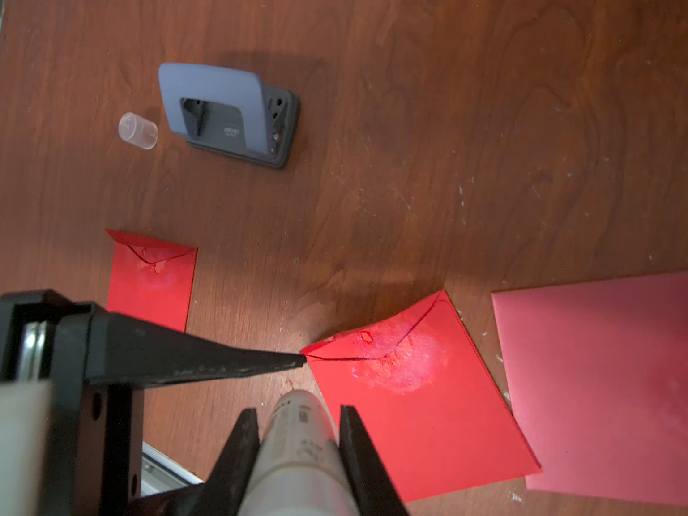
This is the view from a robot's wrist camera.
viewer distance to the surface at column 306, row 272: 23.4 cm
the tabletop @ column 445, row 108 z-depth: 21.4 cm
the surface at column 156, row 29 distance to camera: 28.1 cm
